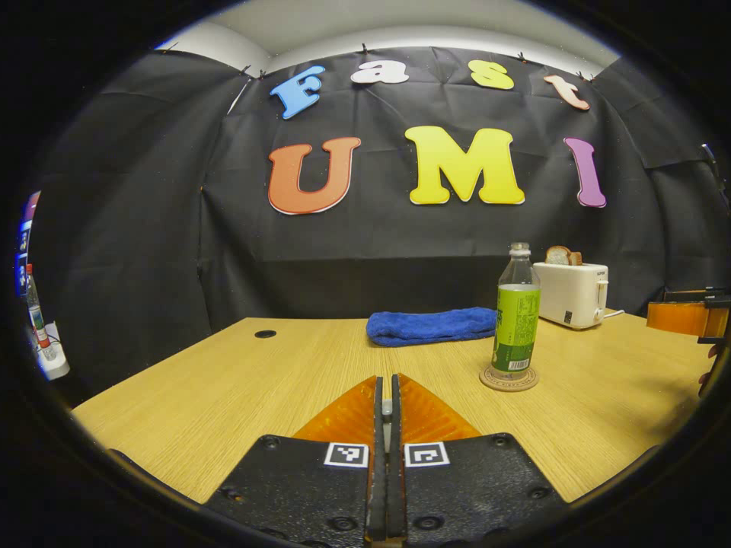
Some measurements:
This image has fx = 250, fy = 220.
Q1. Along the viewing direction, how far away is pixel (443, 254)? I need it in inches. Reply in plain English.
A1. Somewhere near 23.1 inches.

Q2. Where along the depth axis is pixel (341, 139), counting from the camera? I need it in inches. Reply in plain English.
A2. About 26.0 inches.

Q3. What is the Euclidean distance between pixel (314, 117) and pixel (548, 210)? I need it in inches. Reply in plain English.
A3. Just about 33.0 inches.

